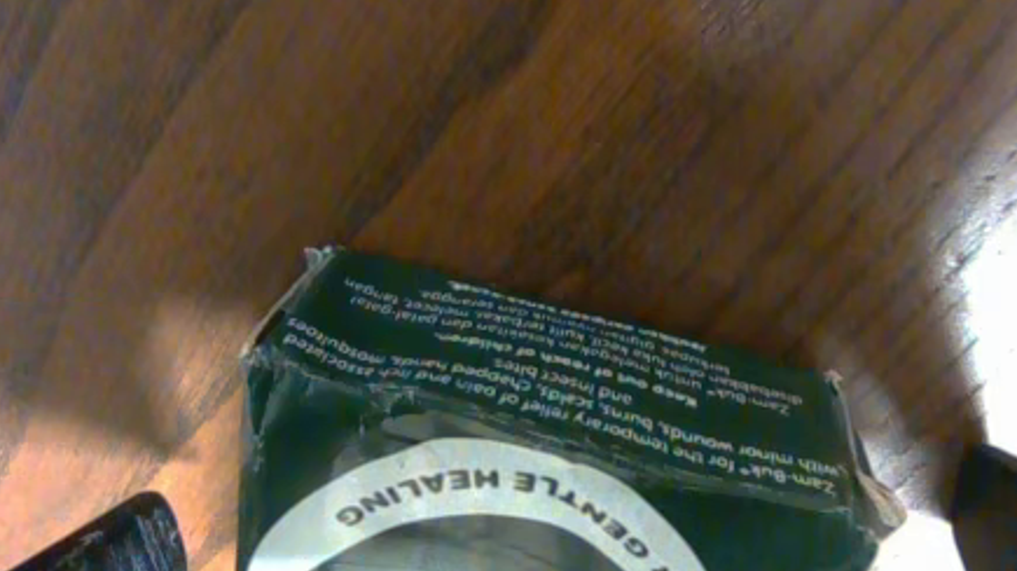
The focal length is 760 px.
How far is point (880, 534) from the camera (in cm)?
7.0
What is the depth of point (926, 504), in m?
0.10
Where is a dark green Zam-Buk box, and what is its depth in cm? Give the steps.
Pixel: (559, 499)
Edge pixels: (245, 466), (874, 485)
Size in the image = √((874 - 245)² + (485 - 466)²) = 629 px
Physical size ≈ 6.2 cm
Depth = focal length × physical size / size in the image = 760 × 6.2 / 629 = 7.5 cm
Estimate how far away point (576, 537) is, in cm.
7.4
